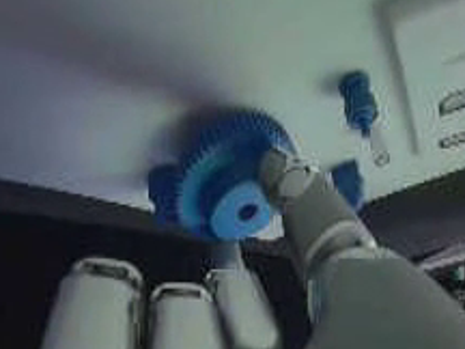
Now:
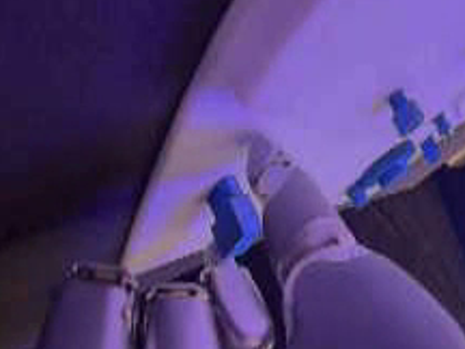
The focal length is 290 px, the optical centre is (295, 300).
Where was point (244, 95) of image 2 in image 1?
moved
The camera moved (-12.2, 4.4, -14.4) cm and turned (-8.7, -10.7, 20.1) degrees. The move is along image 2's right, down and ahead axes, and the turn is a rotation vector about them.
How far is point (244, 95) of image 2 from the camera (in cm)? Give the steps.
Same point in image 1: it moved, so can't triangulate
Depth by eye ≈ 6.6 cm
